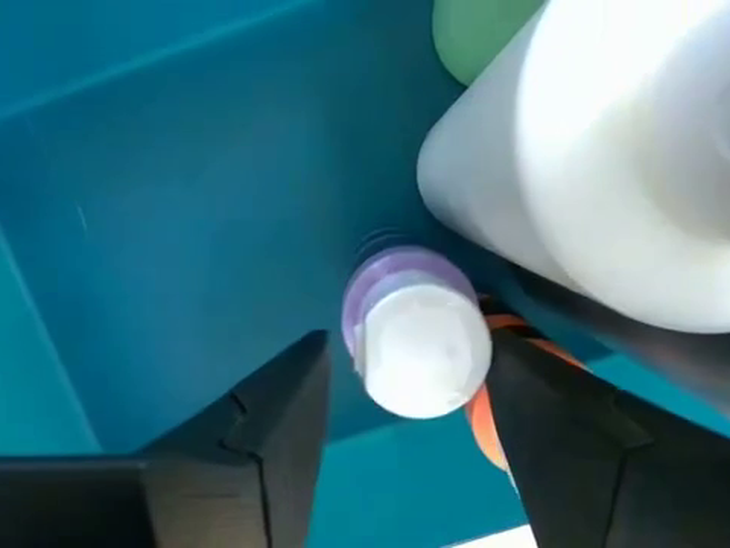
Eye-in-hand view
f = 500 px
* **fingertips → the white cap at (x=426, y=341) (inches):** 0.7
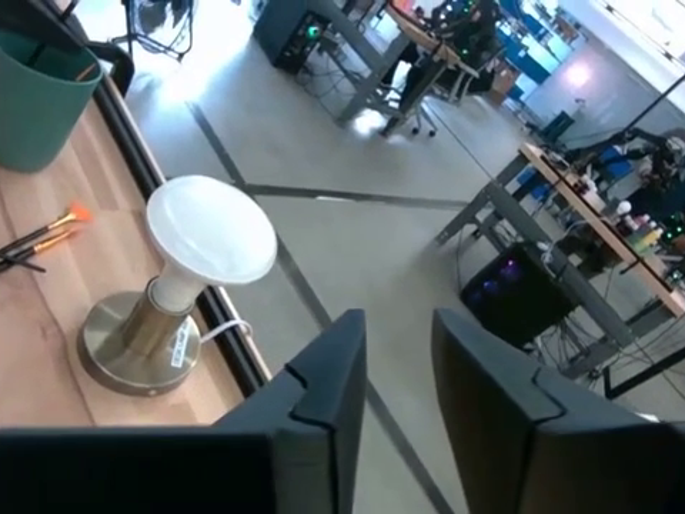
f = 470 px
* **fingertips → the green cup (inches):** 17.1
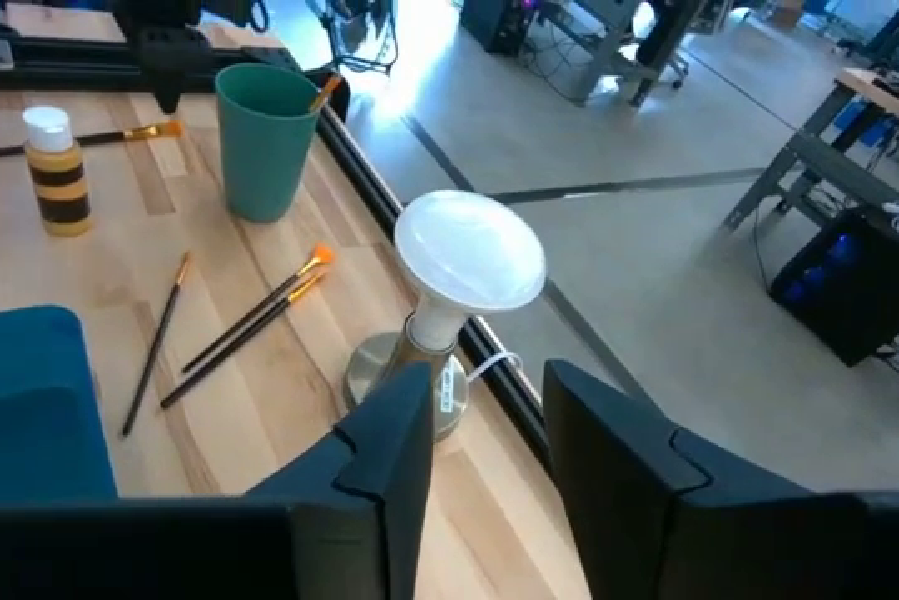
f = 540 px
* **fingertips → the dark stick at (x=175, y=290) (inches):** 15.4
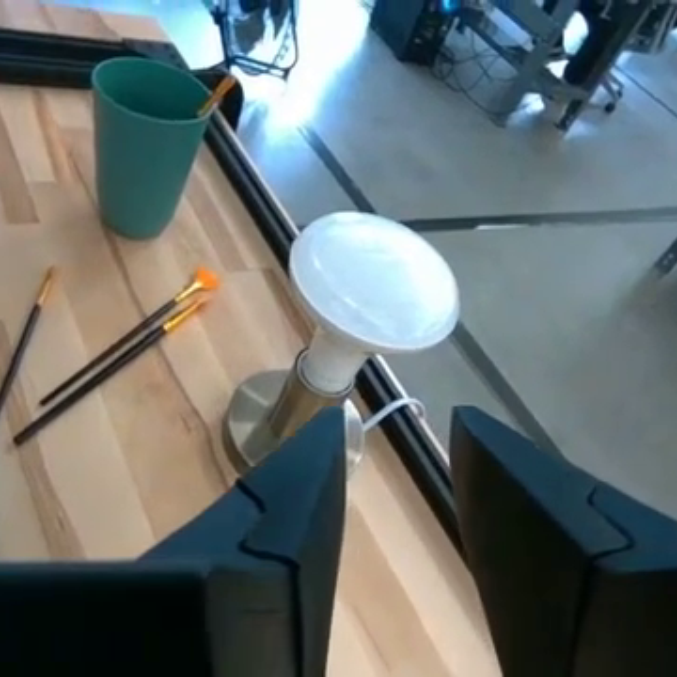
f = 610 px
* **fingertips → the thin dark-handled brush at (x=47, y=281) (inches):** 16.3
